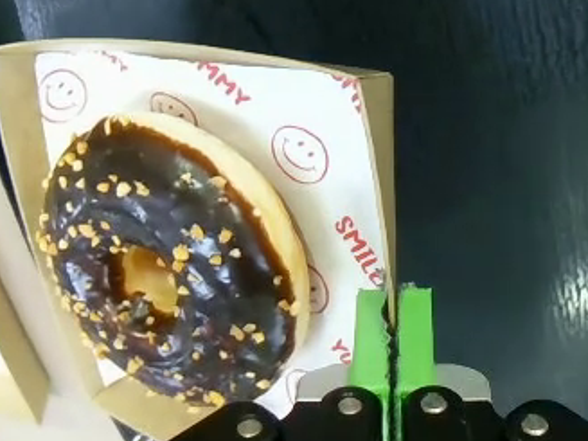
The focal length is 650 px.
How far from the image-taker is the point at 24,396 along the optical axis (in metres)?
0.40

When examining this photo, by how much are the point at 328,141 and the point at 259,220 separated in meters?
0.02

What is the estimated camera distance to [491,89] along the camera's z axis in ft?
0.70

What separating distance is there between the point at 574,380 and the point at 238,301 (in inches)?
7.26

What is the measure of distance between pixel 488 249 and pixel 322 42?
0.10m

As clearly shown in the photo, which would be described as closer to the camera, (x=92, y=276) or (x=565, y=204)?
(x=92, y=276)

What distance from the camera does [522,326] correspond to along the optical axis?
0.26 metres

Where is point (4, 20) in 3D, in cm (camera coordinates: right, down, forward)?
(-13.3, -8.6, 26.7)

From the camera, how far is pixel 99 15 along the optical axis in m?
0.25

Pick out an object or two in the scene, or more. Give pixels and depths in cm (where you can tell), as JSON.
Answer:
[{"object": "filled box", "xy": [380, 153], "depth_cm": 14.2}, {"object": "chocolate donut", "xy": [173, 252]}]

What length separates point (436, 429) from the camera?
0.313 feet

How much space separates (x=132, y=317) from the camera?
174mm

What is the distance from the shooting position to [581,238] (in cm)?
23.0

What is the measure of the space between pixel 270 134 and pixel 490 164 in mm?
109

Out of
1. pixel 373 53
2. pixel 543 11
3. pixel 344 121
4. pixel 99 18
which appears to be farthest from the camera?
pixel 99 18

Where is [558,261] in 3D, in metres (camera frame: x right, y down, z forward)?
(0.101, 0.018, 0.238)

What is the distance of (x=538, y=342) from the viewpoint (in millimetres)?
262

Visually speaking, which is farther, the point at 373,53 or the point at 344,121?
the point at 373,53
